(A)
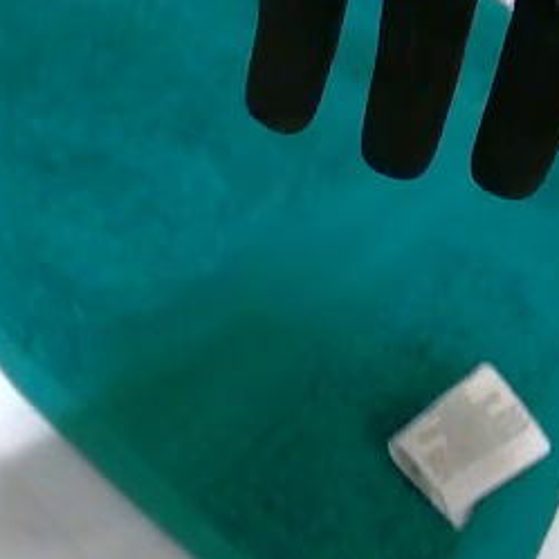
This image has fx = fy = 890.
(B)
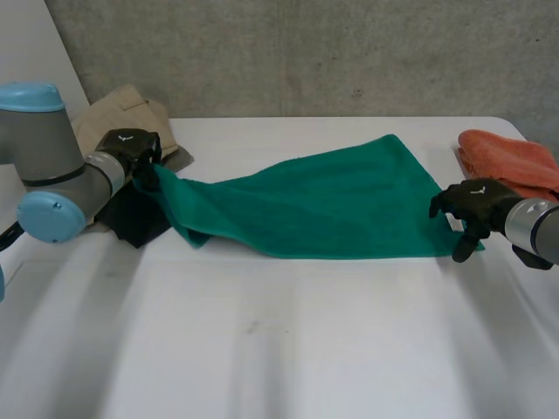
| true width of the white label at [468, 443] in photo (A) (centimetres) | 2.6 |
